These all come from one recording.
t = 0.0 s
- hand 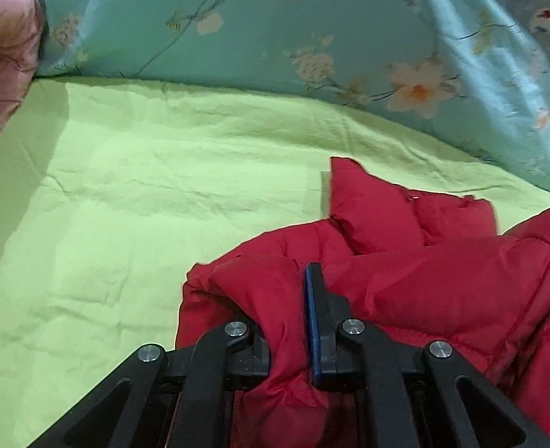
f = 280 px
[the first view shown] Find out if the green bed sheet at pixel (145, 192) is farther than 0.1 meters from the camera Yes.
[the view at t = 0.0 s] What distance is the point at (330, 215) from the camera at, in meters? 0.304 meters.
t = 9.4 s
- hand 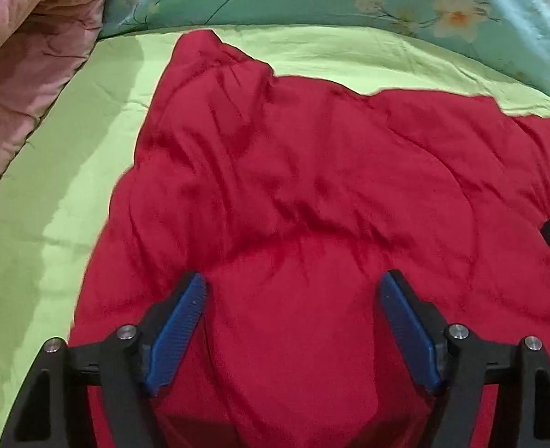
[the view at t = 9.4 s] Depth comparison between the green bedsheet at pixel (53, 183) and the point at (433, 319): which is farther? The green bedsheet at pixel (53, 183).
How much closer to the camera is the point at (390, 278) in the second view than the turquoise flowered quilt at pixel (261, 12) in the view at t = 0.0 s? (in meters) 0.160 meters.
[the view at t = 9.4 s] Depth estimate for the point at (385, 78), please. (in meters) 0.326 meters.
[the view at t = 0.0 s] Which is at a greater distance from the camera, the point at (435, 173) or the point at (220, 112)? The point at (435, 173).
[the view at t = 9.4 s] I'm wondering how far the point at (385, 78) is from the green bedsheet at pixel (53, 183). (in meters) 0.423 meters.
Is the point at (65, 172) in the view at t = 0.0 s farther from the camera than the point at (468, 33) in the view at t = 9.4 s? No.
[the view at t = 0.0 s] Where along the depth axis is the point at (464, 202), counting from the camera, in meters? 0.330 meters.
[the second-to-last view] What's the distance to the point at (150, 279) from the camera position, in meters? 0.240 meters.
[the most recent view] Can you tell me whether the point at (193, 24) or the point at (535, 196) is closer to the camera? The point at (535, 196).
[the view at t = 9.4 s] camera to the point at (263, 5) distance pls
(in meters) 0.320 meters.
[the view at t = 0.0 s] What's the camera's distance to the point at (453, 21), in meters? 0.238 meters.
